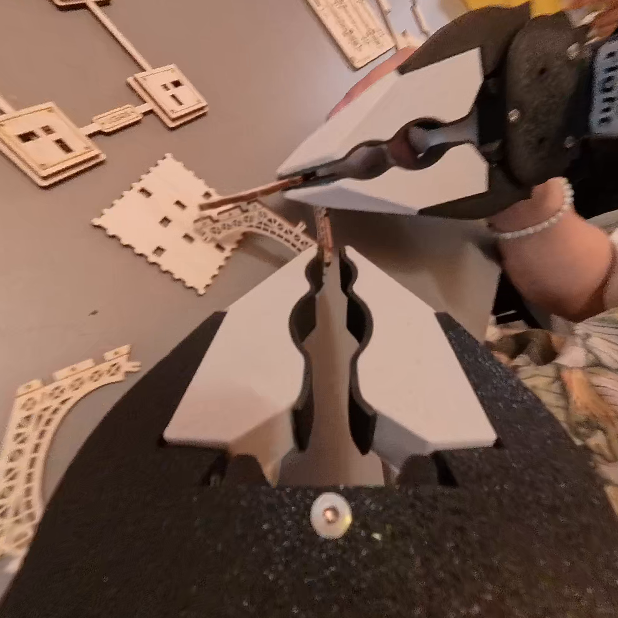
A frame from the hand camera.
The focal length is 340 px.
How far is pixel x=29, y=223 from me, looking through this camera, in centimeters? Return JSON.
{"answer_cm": 11.9}
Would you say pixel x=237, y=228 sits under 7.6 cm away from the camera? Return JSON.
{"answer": false}
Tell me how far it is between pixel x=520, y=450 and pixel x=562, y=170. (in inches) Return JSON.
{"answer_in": 6.8}
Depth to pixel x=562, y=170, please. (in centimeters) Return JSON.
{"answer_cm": 16.5}
